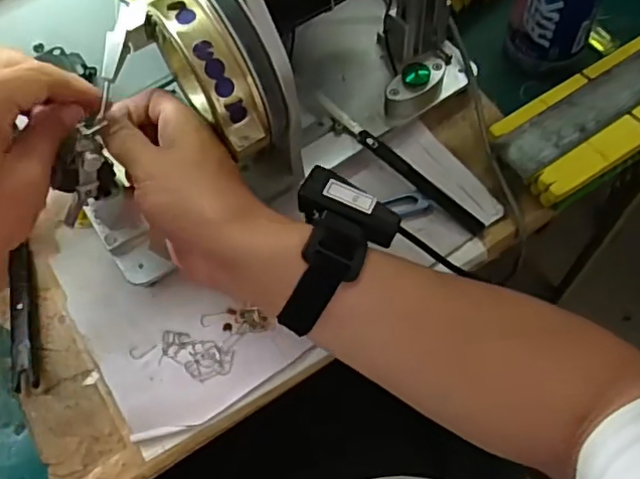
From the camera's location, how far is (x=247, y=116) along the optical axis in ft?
1.18

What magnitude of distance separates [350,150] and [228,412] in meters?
0.23

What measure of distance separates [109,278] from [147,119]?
0.471 ft

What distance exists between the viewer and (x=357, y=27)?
0.55 meters

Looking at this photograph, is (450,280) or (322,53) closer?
(450,280)

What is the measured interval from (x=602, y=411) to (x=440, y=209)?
20.0 centimetres

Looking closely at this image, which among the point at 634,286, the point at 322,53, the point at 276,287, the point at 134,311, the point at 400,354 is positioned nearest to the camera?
the point at 276,287

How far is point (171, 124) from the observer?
38.1 cm

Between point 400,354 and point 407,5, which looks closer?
point 400,354

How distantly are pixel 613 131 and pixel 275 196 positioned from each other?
26.6 centimetres

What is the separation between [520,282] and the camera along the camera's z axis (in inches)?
42.30

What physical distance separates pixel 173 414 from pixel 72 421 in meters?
0.07

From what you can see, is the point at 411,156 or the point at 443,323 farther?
the point at 411,156

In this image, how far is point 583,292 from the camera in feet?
3.69

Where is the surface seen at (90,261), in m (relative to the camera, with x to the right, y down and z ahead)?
(-0.189, 0.018, 0.486)

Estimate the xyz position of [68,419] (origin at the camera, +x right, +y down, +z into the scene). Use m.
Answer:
(-0.180, 0.129, 0.425)

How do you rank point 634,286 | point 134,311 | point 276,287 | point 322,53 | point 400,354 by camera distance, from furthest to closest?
point 634,286
point 322,53
point 134,311
point 400,354
point 276,287

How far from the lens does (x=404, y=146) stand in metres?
0.51

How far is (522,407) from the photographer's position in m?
0.36

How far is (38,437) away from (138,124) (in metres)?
0.23

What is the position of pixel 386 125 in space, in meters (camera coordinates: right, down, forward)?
(0.057, -0.097, 0.501)

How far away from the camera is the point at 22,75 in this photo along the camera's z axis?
32.0 cm

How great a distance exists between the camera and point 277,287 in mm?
354
